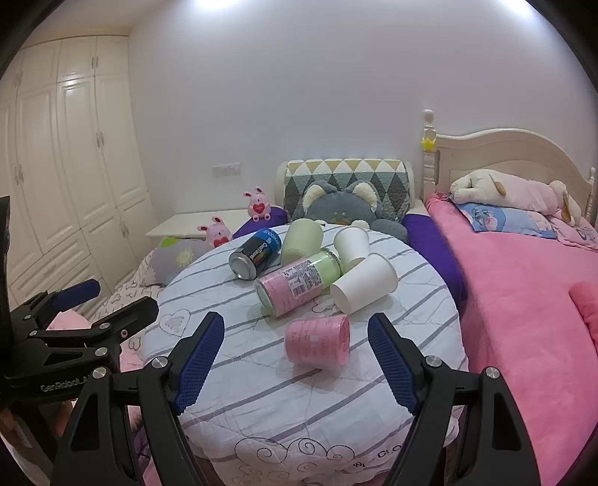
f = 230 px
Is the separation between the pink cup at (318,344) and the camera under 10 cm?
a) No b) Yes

a

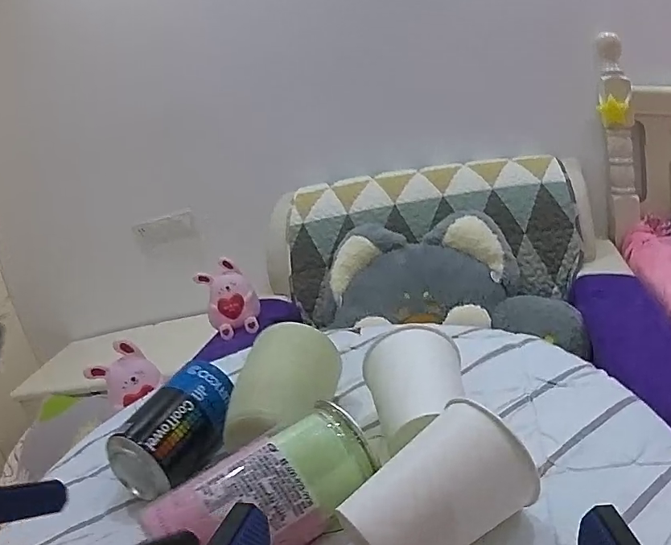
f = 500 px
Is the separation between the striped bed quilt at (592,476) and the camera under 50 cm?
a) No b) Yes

b

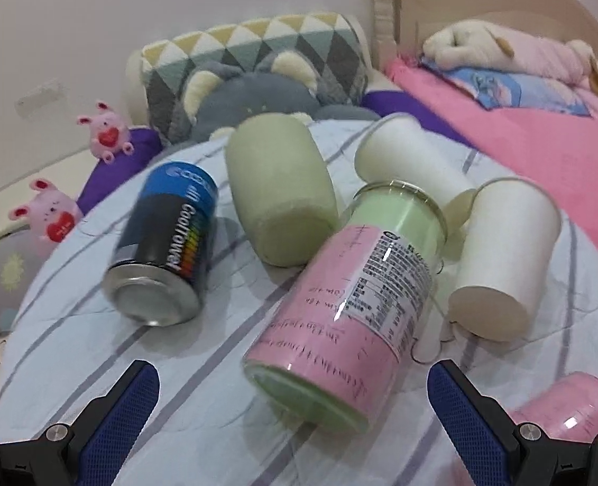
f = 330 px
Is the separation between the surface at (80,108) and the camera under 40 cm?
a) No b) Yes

a

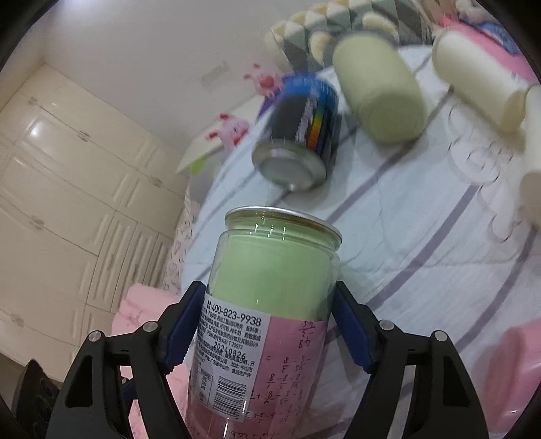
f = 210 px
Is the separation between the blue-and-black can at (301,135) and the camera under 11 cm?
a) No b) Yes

a

